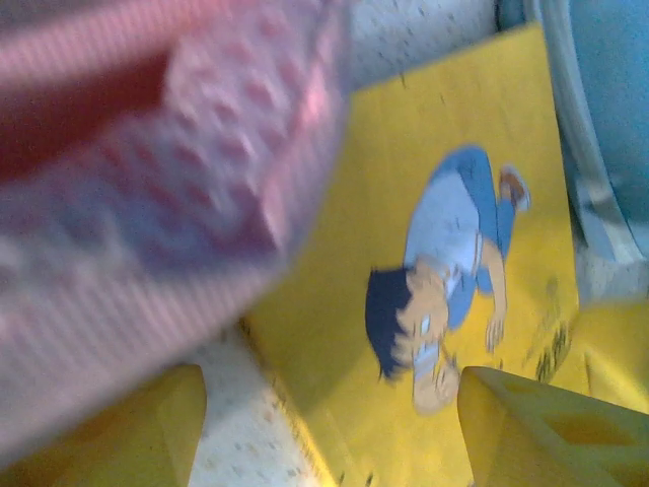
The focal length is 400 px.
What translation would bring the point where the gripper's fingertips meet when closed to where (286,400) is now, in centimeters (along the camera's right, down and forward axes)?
(-1.1, 0.6, 0.8)

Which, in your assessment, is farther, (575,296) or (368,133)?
(575,296)

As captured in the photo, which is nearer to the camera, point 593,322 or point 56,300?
point 56,300

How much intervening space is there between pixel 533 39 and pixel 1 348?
7.13 inches

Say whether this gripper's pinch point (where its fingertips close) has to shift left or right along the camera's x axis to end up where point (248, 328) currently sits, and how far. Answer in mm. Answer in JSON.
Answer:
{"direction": "left", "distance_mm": 20}

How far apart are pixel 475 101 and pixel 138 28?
0.338ft

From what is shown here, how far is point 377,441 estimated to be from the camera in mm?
117

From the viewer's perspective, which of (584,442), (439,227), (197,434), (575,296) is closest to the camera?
(584,442)

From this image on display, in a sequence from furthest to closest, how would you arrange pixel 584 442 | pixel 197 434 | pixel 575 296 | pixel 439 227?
pixel 575 296 → pixel 439 227 → pixel 197 434 → pixel 584 442

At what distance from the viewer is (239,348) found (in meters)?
0.10

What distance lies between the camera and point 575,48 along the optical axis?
5.99 inches

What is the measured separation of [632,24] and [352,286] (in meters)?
0.16

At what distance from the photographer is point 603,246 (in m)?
0.21

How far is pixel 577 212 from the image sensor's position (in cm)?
20.8

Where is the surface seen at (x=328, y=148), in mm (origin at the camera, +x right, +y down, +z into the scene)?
(1, -23, 96)

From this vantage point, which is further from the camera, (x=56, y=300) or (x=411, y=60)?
(x=411, y=60)

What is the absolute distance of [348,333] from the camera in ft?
0.35

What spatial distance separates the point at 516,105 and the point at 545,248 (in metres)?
0.06

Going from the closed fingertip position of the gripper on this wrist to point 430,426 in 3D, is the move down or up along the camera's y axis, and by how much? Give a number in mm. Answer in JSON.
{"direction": "down", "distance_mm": 27}

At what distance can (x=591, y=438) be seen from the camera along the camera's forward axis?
0.219 feet

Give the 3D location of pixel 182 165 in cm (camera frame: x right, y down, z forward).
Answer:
(-2.8, -1.5, 7.6)

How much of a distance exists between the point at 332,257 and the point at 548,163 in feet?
0.37

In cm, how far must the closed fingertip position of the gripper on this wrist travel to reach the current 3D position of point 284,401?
1.7

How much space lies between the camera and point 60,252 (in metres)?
0.07

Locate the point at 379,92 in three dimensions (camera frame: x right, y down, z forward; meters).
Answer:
(0.015, -0.041, 0.108)

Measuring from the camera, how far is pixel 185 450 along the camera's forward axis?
8.3cm

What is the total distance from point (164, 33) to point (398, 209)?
7.2 centimetres
